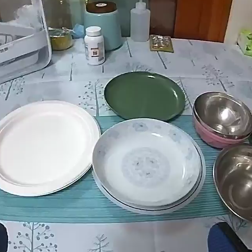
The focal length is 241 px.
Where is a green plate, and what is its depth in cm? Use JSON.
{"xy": [143, 94], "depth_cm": 52.5}
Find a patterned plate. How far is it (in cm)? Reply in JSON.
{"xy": [146, 160], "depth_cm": 42.0}
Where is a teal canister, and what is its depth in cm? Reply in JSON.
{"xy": [102, 22], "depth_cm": 58.4}
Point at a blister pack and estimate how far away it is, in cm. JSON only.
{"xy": [161, 43], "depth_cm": 69.0}
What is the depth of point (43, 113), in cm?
50.4
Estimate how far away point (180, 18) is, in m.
0.69
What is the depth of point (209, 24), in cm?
68.9
